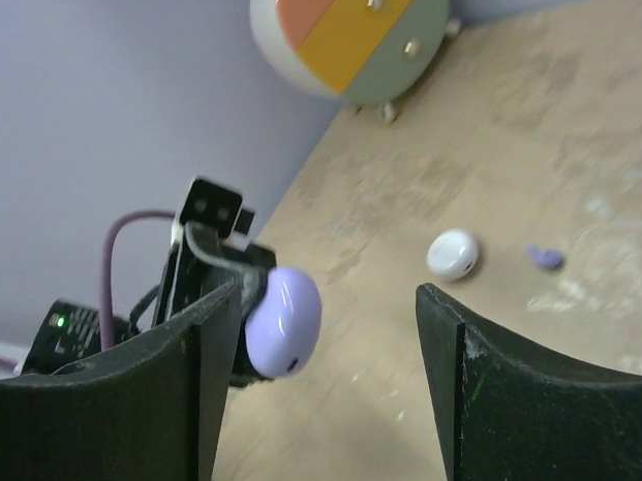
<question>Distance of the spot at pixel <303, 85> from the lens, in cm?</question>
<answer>about 63.7 cm</answer>
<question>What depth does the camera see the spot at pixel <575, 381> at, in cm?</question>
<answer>about 5.7 cm</answer>
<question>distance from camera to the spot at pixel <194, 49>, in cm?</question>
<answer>about 67.9 cm</answer>
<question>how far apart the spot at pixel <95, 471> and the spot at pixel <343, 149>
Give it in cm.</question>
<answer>about 64.8 cm</answer>
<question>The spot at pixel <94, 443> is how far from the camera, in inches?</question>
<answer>about 2.4 in</answer>
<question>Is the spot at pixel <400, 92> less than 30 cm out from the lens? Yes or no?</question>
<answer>no</answer>
